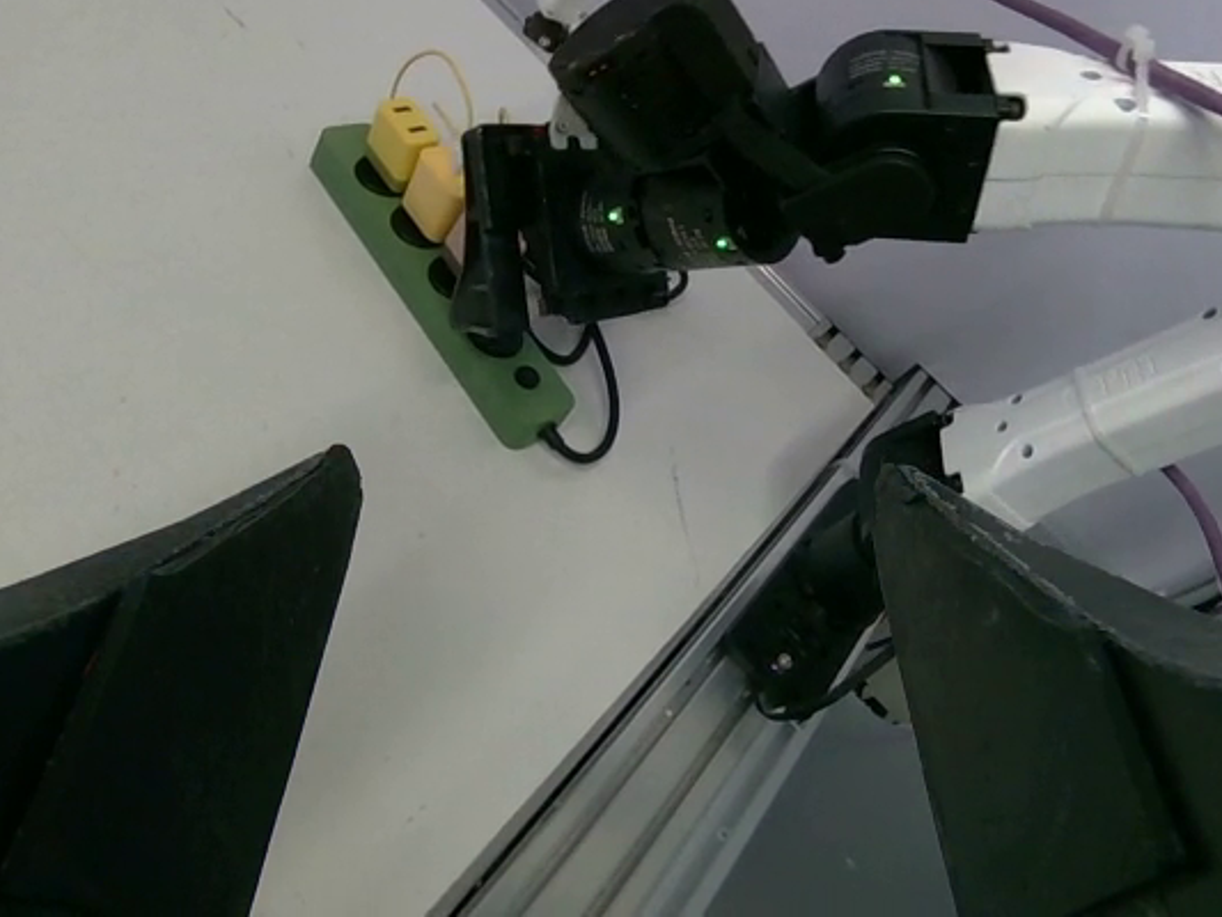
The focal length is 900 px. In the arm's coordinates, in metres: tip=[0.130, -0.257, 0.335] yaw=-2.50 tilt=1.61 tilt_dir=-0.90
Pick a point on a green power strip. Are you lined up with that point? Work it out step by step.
Green power strip: at (519, 390)
Spot straight below the gripper: (237, 882)
Gap right in the picture ≈ 0.075 m
Gap up in the picture ≈ 0.269 m
Picture right, in the arm's axes = (cos(yaw), sin(yaw)) = (cos(-2.50), sin(-2.50)) = (-0.801, -0.598)
Picture up, in the arm's axes = (-sin(yaw), cos(yaw)) = (0.598, -0.801)
Move = gap right * picture right + gap up * picture up = 0.075 * (-0.801, -0.598) + 0.269 * (0.598, -0.801) = (0.101, -0.260) m
New position = tip + move = (0.130, -0.257) + (0.101, -0.260) = (0.231, -0.517) m
Distance to move = sqrt(0.101^2 + (-0.260)^2) = 0.279 m
Lined up (within 0.02 m)? 0.279 >= 0.02, so no
